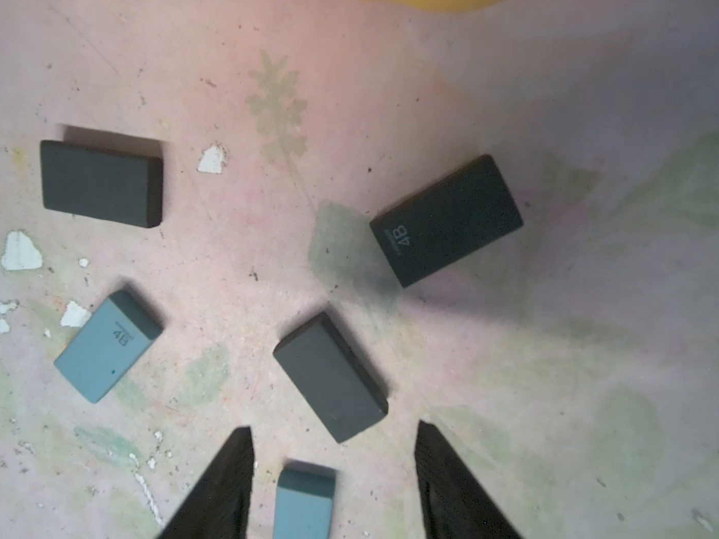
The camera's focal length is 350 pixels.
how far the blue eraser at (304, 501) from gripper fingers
7.4 cm
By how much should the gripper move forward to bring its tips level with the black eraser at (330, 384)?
3.4 cm
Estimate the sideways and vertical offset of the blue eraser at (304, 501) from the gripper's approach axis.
left by 1.0 cm, then down by 7.0 cm
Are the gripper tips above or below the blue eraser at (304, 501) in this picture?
above
